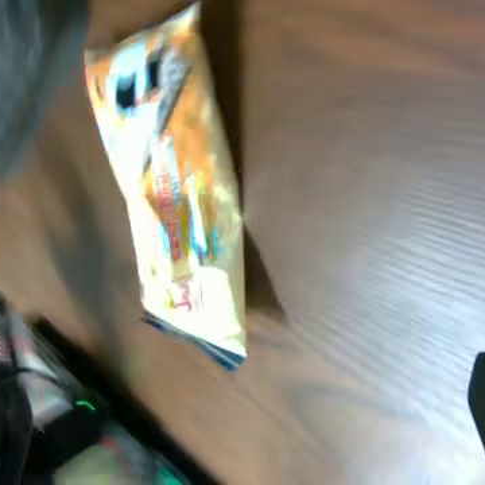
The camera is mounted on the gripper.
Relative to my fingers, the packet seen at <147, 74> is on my left.
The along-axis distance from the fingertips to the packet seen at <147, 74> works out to 0.18 metres.
